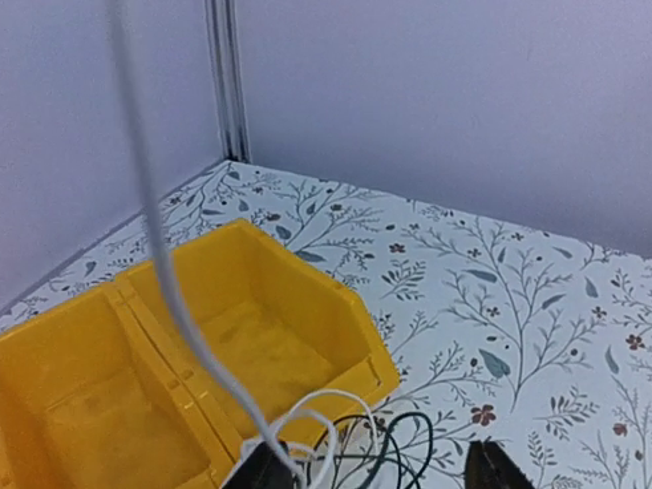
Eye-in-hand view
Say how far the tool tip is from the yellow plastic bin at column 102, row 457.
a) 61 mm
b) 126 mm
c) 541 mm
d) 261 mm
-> d) 261 mm
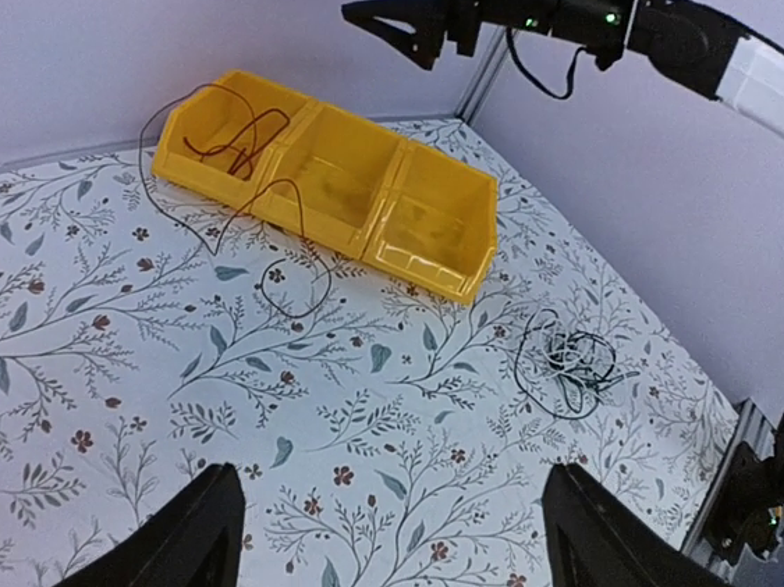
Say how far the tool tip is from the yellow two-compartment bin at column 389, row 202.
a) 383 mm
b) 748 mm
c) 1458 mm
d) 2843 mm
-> a) 383 mm
